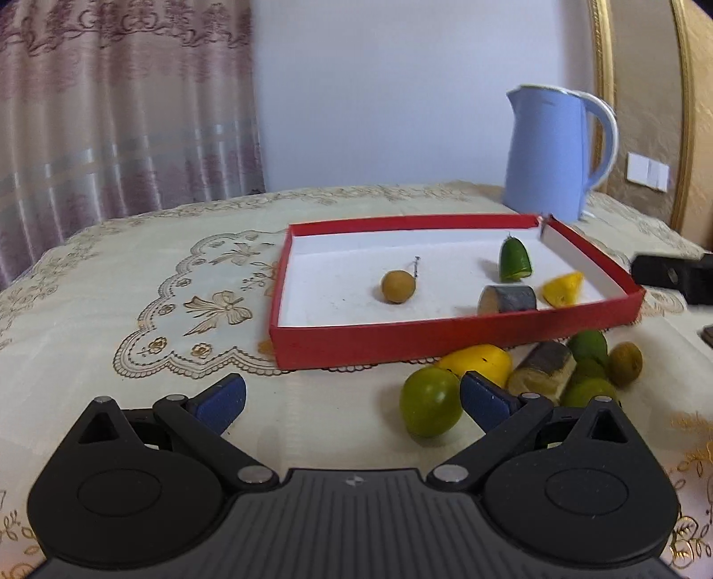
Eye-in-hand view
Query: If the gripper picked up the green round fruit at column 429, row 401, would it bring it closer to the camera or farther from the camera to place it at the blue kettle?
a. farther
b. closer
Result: a.
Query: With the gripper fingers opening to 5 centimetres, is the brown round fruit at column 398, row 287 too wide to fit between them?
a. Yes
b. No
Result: b.
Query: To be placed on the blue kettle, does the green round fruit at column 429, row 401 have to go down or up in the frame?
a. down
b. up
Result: b.
